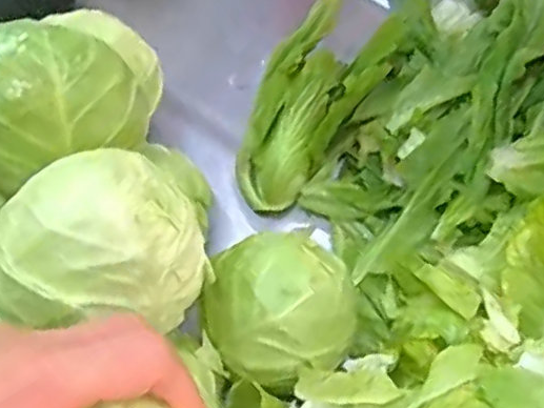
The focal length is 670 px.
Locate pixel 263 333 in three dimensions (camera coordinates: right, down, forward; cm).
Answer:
(-0.7, 10.3, 53.2)

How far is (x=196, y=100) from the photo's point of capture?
0.947m

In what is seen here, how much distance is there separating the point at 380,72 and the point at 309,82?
8.5 cm

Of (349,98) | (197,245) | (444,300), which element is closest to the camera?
(197,245)

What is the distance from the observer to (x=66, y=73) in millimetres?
496

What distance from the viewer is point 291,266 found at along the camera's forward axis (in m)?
0.544

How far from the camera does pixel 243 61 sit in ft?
3.064

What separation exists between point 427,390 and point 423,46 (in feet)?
1.307

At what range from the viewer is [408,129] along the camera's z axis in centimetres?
70.1

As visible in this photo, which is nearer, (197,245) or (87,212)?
(87,212)

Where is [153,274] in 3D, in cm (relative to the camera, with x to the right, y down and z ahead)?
(-7.9, 4.7, 44.6)

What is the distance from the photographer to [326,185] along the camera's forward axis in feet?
2.265

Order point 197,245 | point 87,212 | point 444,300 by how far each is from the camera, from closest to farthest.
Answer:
point 87,212 → point 197,245 → point 444,300

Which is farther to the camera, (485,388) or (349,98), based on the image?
(349,98)

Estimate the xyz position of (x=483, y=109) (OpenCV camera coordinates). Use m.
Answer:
(0.210, -0.093, 0.670)

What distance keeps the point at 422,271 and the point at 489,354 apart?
0.133 metres

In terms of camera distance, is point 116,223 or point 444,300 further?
point 444,300

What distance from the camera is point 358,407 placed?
1.751 feet

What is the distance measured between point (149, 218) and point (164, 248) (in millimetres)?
23

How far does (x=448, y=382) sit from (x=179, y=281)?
22.2 cm

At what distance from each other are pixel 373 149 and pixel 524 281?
0.207m

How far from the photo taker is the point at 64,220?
42.7 centimetres

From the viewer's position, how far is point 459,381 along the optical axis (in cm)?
51.5
